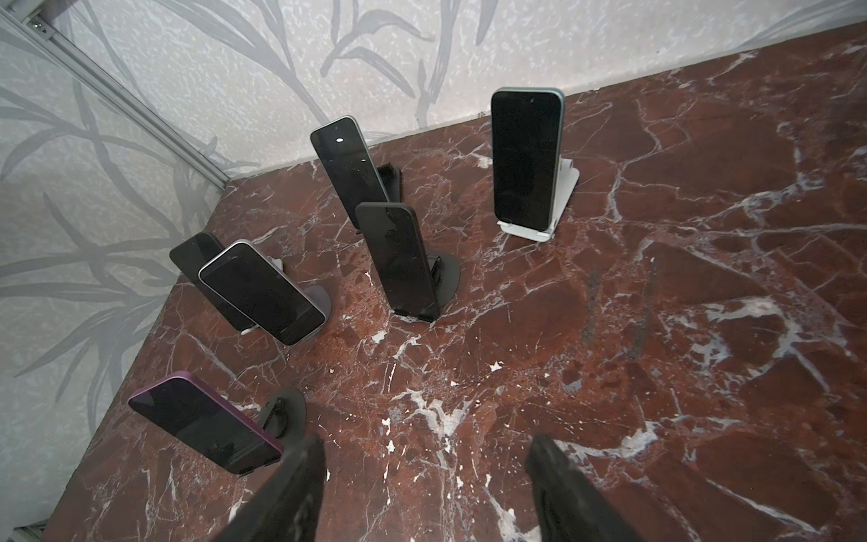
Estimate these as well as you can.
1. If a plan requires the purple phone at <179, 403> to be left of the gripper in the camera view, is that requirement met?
yes
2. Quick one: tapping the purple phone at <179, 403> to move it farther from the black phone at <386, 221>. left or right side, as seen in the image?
right
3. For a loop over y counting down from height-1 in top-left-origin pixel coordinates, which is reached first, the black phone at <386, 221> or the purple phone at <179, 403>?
the purple phone
